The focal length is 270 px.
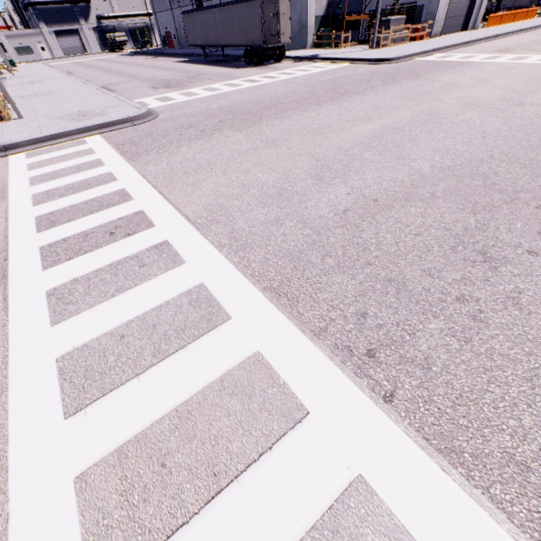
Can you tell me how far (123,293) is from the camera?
3811 millimetres

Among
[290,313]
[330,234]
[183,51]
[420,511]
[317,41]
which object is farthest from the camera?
[183,51]

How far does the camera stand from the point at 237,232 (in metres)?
4.72

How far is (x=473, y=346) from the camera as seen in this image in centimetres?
283

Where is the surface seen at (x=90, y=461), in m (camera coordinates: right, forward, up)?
(-1.54, 2.32, -1.65)

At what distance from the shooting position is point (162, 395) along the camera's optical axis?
8.87 ft

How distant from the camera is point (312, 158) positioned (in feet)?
22.6

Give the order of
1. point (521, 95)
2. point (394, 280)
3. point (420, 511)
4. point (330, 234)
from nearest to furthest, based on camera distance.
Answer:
point (420, 511)
point (394, 280)
point (330, 234)
point (521, 95)

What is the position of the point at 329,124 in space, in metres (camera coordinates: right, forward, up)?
(1.93, 8.91, 4.80)

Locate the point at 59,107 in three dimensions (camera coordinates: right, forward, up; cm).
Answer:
(-1057, 1355, 815)

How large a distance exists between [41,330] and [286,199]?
14.4 ft

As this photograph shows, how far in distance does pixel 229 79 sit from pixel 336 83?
7.98 metres

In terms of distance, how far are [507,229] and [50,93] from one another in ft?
82.4

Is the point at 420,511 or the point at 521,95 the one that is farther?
the point at 521,95

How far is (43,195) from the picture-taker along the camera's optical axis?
649cm

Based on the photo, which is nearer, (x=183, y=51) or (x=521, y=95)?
(x=521, y=95)

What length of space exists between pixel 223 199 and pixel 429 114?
7877 millimetres

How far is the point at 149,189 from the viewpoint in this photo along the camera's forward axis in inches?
247

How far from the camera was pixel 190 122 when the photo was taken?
1053 cm

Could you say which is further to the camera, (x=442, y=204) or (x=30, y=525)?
(x=442, y=204)

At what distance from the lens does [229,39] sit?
23.9m

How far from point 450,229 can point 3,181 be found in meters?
10.8

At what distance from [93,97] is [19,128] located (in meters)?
5.88
